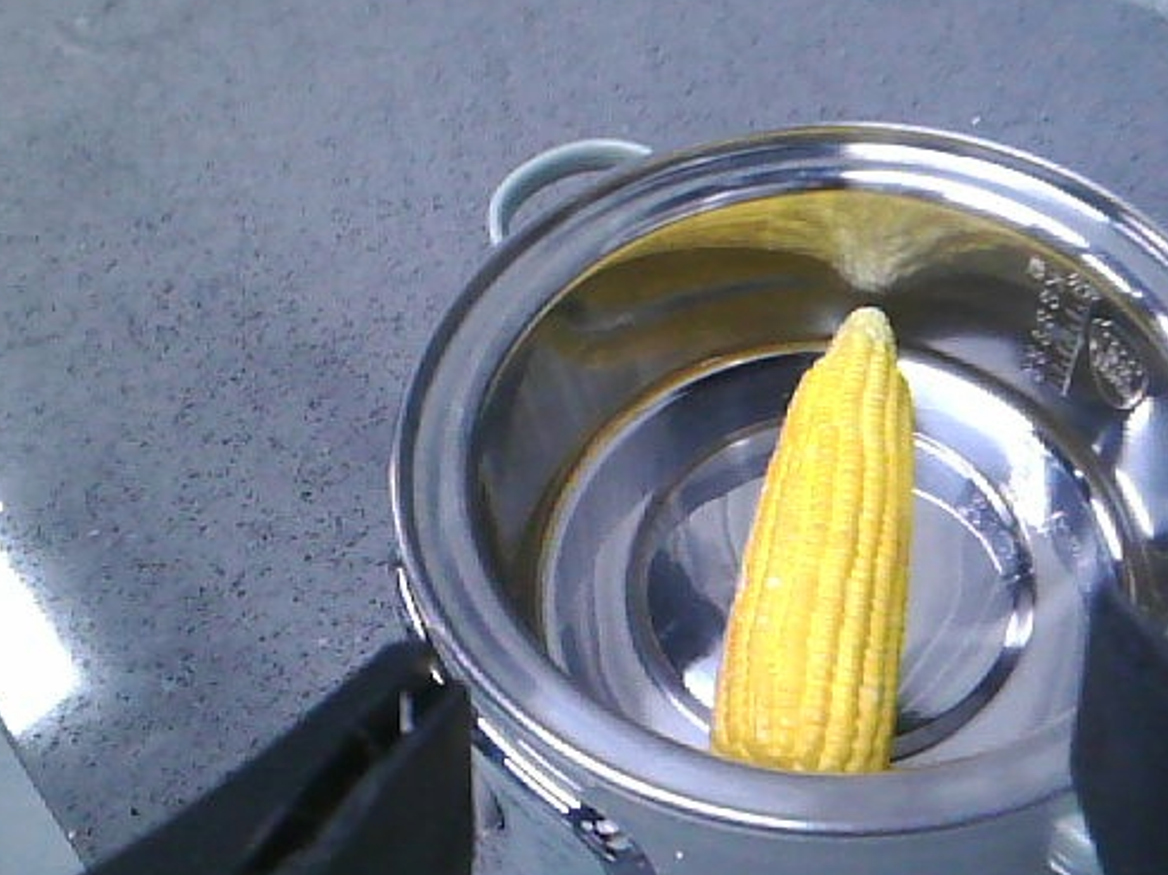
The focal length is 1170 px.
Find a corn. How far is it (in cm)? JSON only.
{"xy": [805, 700], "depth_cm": 30.9}
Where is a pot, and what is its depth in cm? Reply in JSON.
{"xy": [603, 384], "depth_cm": 40.3}
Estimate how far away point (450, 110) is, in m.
0.640
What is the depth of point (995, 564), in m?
0.397
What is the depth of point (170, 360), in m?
0.529
